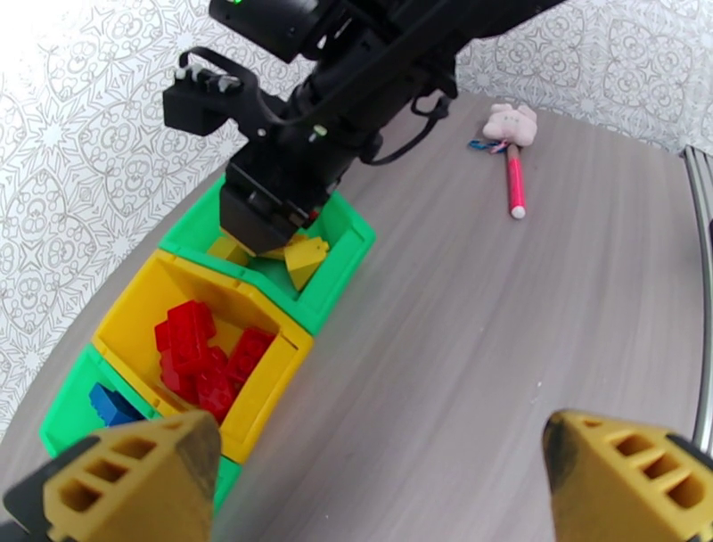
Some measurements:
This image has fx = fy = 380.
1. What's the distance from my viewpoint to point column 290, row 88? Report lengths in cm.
Estimated at 66.0 centimeters.
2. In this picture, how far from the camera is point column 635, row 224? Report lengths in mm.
It's roughly 356 millimeters from the lens.
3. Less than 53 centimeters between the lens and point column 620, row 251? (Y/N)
Y.
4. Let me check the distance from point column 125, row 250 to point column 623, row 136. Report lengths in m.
Somewhere around 0.812 meters.
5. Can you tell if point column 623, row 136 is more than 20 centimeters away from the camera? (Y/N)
Y.
